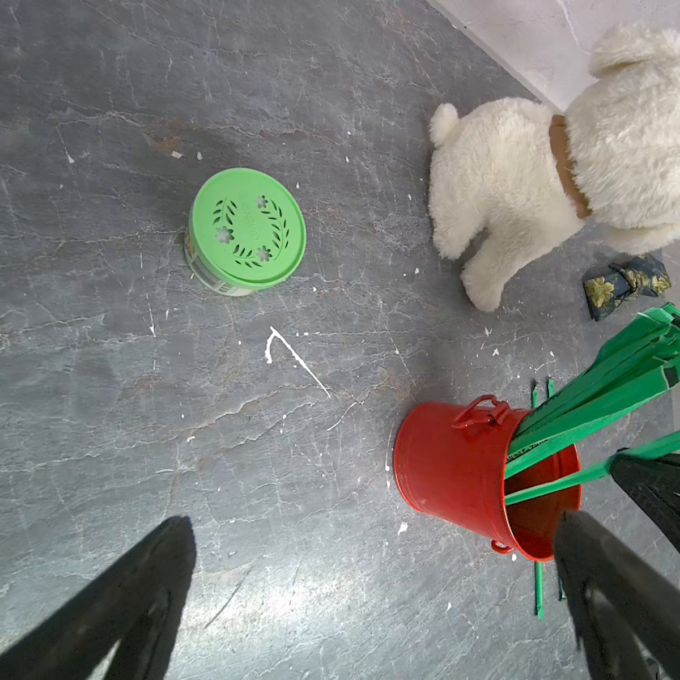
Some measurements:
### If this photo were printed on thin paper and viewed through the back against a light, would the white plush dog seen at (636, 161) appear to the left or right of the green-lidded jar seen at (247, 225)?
left

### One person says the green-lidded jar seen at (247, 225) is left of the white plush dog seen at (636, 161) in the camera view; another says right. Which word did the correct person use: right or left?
left

